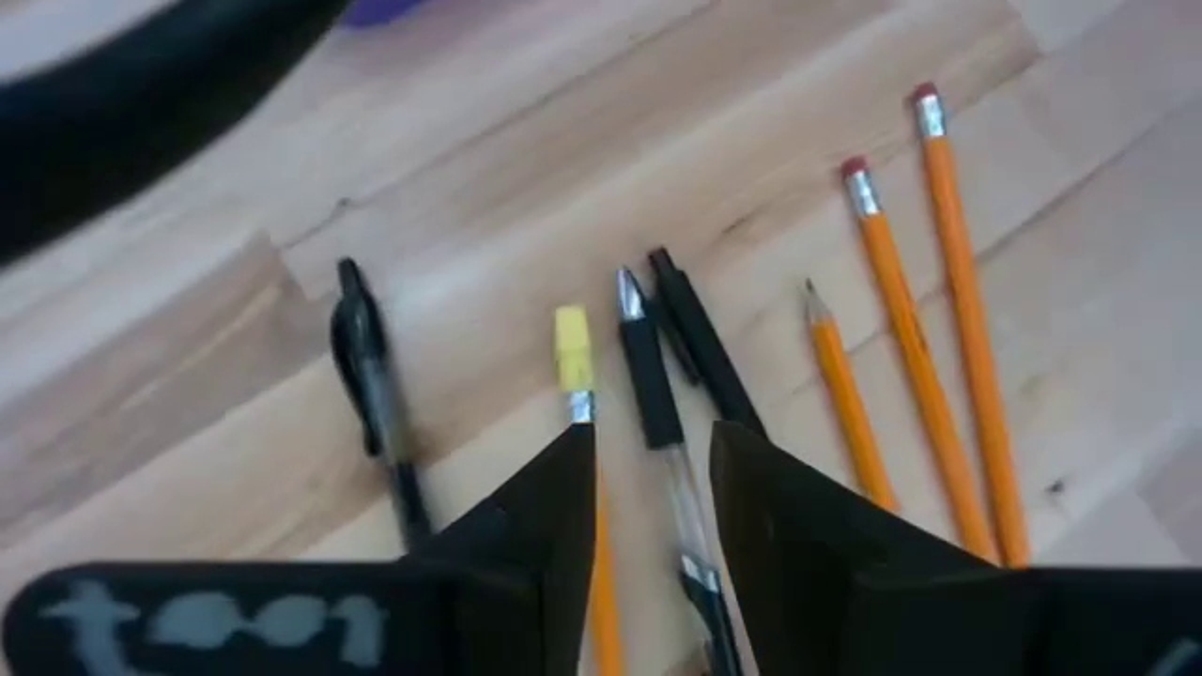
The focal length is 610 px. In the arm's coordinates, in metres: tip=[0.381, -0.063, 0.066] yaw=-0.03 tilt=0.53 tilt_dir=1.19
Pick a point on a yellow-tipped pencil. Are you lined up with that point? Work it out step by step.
Yellow-tipped pencil: at (575, 353)
Where the gripper would land: (594, 443)
Error right in the picture ≈ -0.007 m
Error up in the picture ≈ 0.026 m
Picture right, in the arm's axes = (cos(yaw), sin(yaw)) = (cos(-0.03), sin(-0.03)) = (1.000, -0.030)
Picture up, in the arm's axes = (-sin(yaw), cos(yaw)) = (0.030, 1.000)
Move = error right × picture right + error up × picture up = -0.007 × (1.000, -0.030) + 0.026 × (0.030, 1.000) = (-0.006, 0.026) m
Target = tip + move = (0.381, -0.063) + (-0.006, 0.026) = (0.375, -0.037) m
Distance to move = √((-0.006)² + 0.026²) = 0.027 m
Lined up (within 0.02 m)? 0.027 ≥ 0.02, so no
